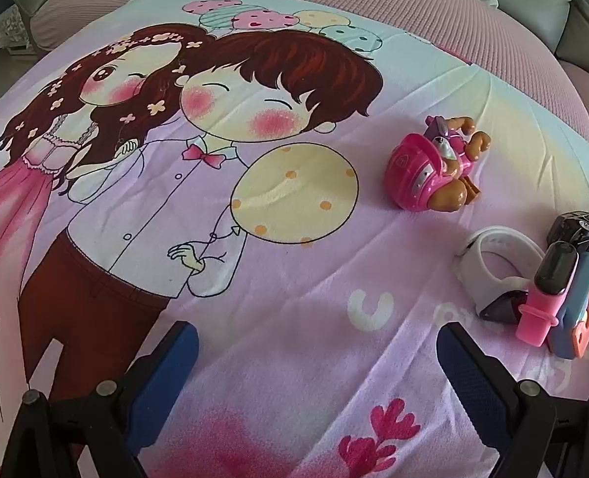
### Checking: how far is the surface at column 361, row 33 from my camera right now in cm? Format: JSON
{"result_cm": 23.6}

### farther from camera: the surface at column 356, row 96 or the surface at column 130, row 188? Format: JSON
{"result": "surface at column 356, row 96"}

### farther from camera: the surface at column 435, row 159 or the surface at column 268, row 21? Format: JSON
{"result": "surface at column 268, row 21"}

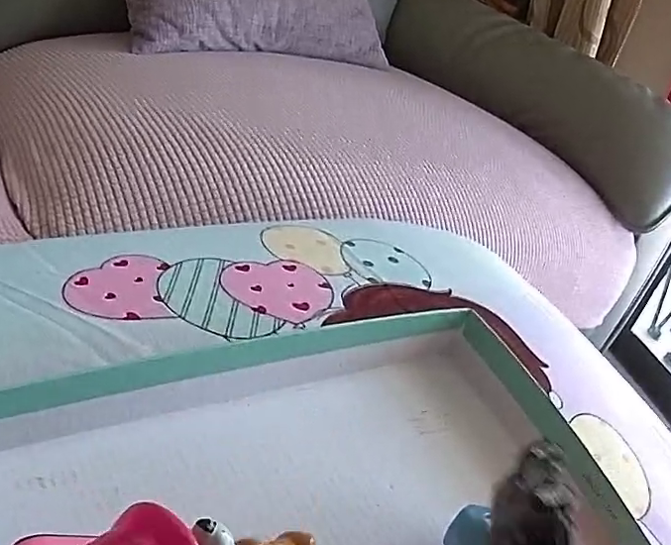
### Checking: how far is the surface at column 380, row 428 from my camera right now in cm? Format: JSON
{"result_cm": 26.2}

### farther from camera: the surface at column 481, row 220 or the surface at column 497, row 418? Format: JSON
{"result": "surface at column 481, row 220"}

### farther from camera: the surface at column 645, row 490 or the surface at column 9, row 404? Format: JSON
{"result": "surface at column 645, row 490"}

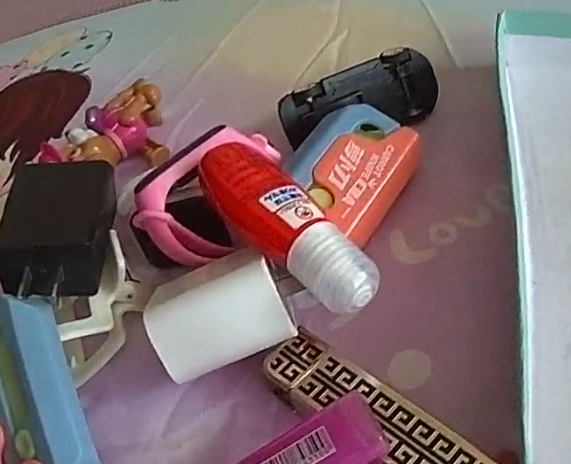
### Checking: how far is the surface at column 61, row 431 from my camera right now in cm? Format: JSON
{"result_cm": 14.5}

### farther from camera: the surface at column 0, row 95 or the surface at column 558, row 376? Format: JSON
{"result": "surface at column 0, row 95"}

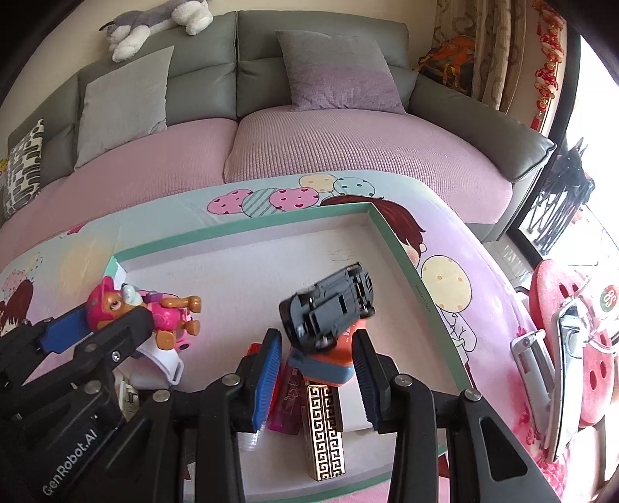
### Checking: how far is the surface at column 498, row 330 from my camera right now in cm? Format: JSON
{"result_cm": 18.0}

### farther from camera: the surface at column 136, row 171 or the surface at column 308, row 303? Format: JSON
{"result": "surface at column 136, row 171"}

